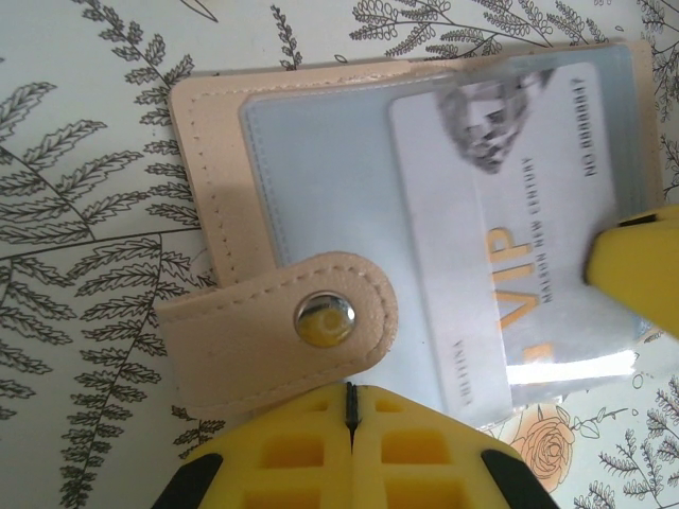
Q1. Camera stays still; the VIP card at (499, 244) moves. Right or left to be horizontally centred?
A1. left

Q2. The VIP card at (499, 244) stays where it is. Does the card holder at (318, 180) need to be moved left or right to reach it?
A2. right

